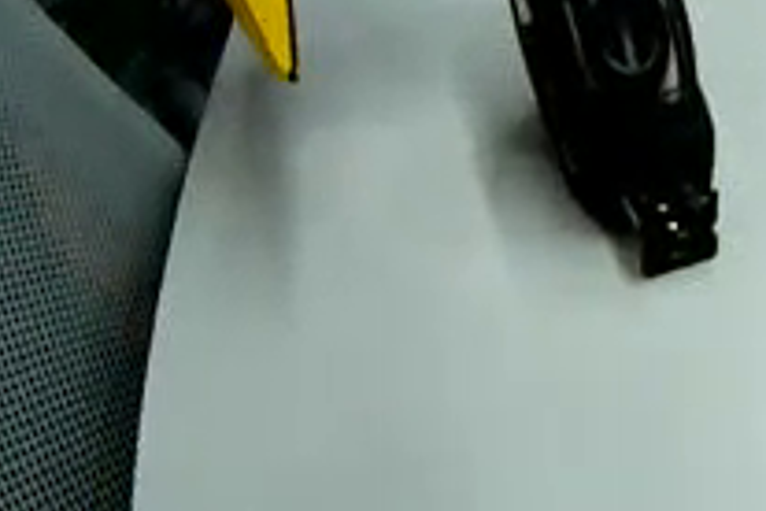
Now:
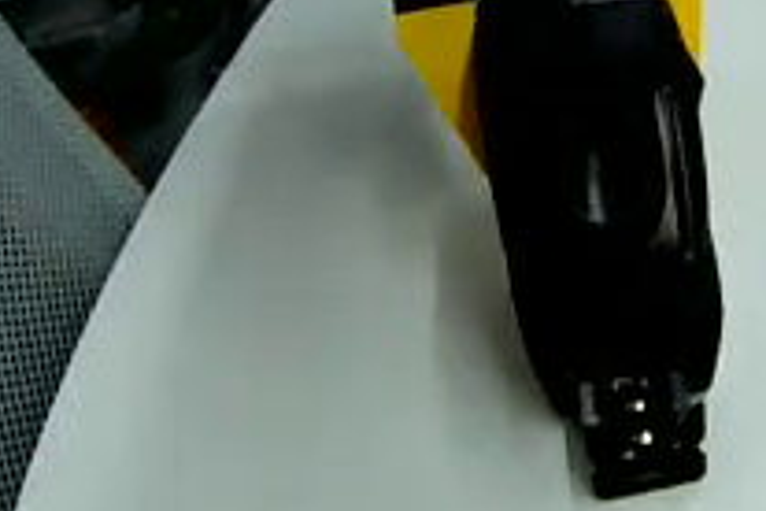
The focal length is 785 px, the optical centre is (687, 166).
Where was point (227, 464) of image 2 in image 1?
[342, 330]
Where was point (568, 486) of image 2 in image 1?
[621, 278]
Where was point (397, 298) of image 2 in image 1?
[452, 186]
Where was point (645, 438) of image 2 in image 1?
[673, 227]
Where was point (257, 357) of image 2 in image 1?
[344, 250]
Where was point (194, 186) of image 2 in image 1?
[237, 139]
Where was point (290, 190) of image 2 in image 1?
[330, 126]
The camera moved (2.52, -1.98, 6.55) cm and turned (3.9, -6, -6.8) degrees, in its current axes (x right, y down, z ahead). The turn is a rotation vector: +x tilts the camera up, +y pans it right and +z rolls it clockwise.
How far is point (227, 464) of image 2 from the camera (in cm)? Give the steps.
Same point in image 1: (342, 330)
Lens distortion: too large to triangulate
Depth by eye ~ 15.8 cm
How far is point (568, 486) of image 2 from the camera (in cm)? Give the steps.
Same point in image 1: (621, 278)
Lens distortion: too large to triangulate
Depth by eye ~ 15.7 cm
